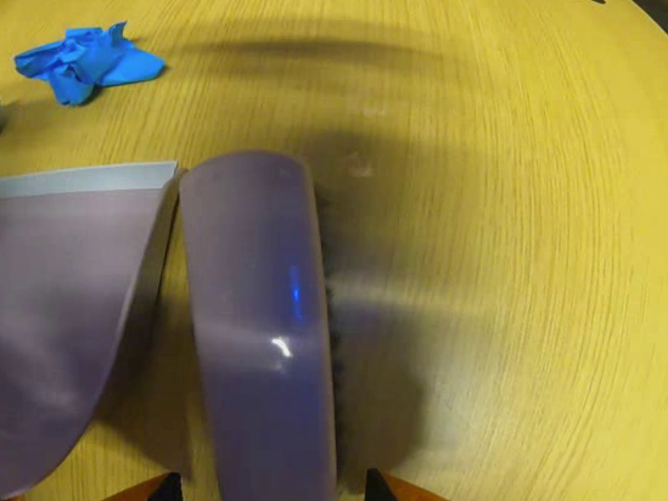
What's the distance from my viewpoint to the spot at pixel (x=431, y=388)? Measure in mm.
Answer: 155 millimetres
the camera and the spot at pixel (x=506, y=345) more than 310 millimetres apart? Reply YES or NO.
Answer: NO
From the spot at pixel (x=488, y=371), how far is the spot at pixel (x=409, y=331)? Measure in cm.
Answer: 4.7 centimetres
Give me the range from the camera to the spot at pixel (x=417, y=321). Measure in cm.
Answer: 16.0 centimetres
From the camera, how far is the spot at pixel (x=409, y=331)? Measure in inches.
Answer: 6.3 inches
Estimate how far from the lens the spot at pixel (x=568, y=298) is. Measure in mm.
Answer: 167 millimetres
